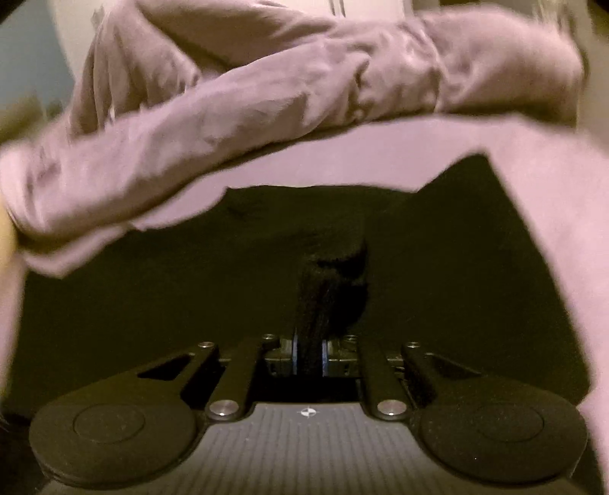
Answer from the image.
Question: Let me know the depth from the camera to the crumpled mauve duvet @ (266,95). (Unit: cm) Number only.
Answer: 33.2

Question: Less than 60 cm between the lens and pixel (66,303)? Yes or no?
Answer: yes

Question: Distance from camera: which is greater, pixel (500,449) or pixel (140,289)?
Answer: pixel (140,289)

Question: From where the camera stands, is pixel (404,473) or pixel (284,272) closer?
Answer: pixel (404,473)

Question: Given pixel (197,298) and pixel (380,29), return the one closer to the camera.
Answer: pixel (197,298)

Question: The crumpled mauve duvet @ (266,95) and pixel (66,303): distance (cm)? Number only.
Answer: 35.5

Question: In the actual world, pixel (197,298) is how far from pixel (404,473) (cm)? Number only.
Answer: 19.8

